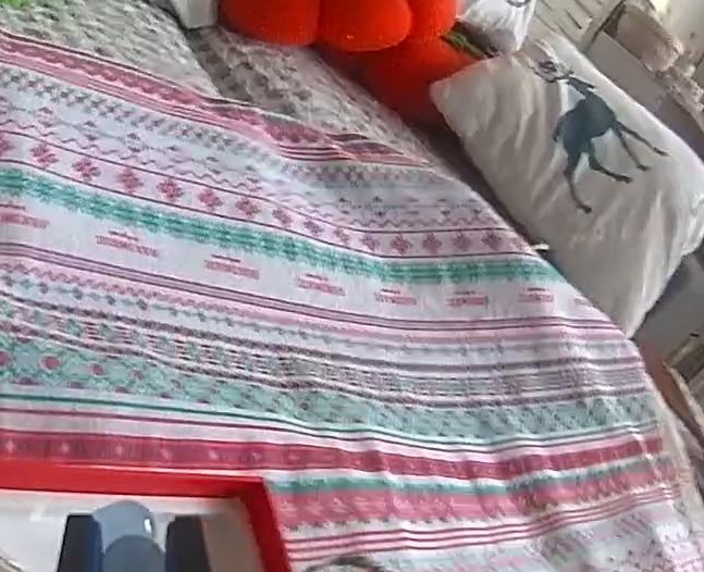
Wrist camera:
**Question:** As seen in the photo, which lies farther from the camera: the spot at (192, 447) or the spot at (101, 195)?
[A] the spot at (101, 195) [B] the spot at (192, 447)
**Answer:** [A] the spot at (101, 195)

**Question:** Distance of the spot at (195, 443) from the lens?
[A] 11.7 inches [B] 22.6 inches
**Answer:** [A] 11.7 inches

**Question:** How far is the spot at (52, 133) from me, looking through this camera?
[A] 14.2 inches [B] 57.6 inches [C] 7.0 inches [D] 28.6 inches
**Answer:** [A] 14.2 inches

